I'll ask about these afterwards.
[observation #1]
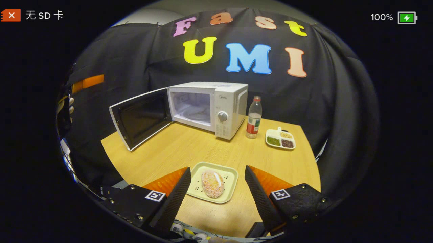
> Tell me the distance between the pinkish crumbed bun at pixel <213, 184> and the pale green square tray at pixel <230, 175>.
about 7.4 cm
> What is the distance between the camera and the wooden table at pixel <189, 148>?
about 43.1 cm
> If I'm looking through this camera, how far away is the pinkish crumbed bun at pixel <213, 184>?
about 25.9 cm
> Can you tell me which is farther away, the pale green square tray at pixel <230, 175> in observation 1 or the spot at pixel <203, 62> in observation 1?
the spot at pixel <203, 62> in observation 1
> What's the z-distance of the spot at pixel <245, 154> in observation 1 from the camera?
about 40.5 cm
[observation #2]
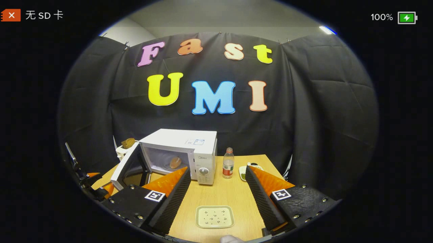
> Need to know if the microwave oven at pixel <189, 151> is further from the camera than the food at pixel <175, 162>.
no
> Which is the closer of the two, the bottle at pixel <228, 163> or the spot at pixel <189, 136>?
the bottle at pixel <228, 163>
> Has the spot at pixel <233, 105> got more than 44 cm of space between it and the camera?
yes
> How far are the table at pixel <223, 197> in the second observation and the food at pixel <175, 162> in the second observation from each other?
about 32.3 cm
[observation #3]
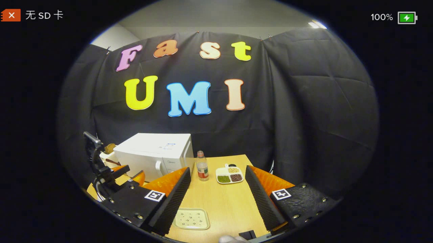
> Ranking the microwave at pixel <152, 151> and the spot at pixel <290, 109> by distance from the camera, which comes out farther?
the spot at pixel <290, 109>
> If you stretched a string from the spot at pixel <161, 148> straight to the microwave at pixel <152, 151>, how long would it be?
about 5.2 cm
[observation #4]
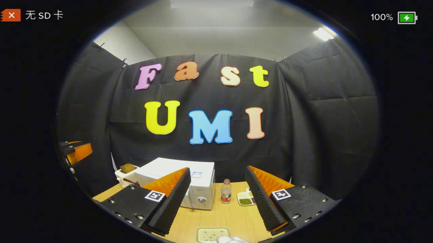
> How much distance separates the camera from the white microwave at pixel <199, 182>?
about 39.6 cm
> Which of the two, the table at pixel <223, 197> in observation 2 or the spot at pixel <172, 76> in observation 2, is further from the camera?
the spot at pixel <172, 76> in observation 2
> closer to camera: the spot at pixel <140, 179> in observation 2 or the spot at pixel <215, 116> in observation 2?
the spot at pixel <140, 179> in observation 2
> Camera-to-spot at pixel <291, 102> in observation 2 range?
about 81.3 cm
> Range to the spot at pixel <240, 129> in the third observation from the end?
about 90.4 cm
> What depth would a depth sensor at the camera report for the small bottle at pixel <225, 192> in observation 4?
about 46.2 cm
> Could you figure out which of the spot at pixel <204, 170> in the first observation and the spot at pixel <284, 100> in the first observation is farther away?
the spot at pixel <284, 100> in the first observation
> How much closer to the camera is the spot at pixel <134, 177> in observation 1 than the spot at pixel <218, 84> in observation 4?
63.0 cm
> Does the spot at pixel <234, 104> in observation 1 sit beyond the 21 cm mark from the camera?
yes
